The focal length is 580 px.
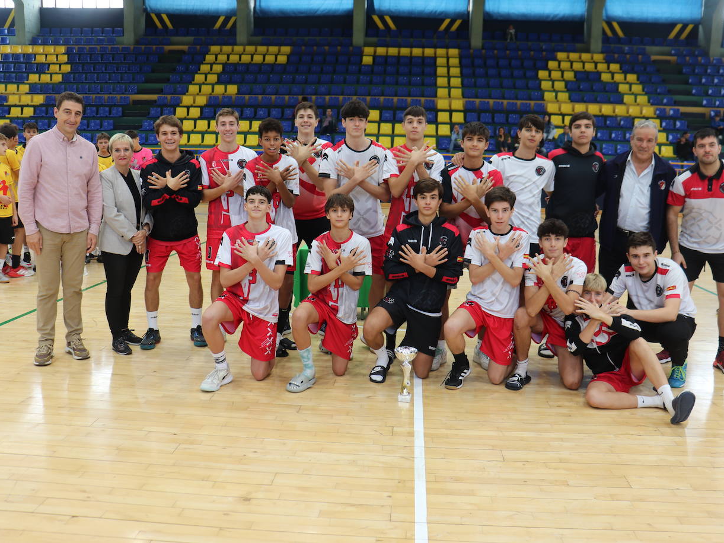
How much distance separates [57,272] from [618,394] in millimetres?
4130

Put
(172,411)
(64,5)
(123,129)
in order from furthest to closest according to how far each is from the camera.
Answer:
(64,5) → (123,129) → (172,411)

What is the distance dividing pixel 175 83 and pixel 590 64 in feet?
48.7

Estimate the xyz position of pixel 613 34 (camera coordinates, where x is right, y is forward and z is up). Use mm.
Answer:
(9848, 22445, 9275)

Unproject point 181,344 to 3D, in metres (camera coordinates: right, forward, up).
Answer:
(-1.56, 5.02, -0.63)

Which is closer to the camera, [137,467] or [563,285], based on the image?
[137,467]

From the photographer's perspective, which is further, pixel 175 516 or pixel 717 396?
pixel 717 396

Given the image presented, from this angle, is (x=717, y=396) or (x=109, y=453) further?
(x=717, y=396)

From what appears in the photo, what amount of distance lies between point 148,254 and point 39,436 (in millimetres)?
1865

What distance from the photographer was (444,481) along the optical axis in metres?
2.90

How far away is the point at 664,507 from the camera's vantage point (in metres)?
2.68

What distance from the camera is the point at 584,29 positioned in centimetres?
2219

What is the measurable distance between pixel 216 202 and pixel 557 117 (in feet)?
49.9

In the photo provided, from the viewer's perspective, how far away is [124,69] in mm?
21242

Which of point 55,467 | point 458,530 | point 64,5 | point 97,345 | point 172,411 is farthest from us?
point 64,5

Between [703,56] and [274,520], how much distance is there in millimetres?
24651

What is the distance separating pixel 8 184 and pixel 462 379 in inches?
237

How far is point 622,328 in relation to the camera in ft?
12.4

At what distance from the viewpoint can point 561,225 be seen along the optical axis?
13.2 feet

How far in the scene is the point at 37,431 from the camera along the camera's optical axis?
11.1 feet

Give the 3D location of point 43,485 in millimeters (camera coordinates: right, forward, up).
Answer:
(-1530, 2813, -1031)

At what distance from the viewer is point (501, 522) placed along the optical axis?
8.42 feet

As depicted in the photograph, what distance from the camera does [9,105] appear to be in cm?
1899
